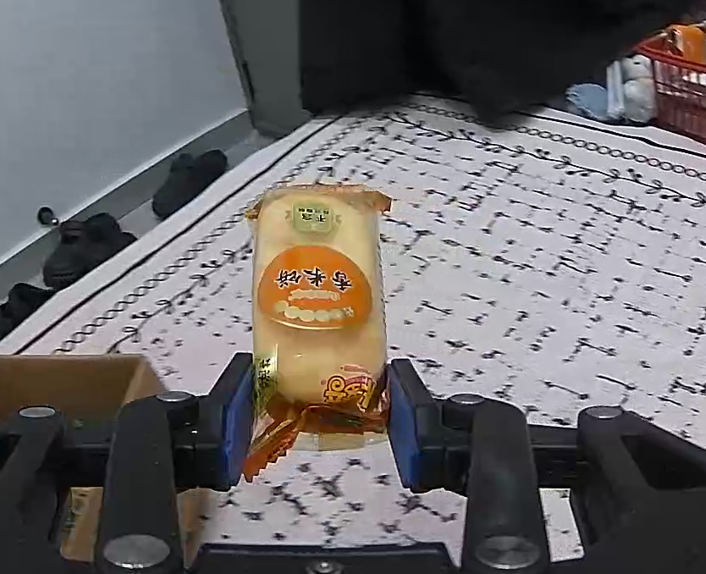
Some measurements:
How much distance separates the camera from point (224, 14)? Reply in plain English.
Maybe 1.49 metres.
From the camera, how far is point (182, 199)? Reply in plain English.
I'd say 1.43 metres.
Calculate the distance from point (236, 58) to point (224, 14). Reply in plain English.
My estimate is 0.13 metres.
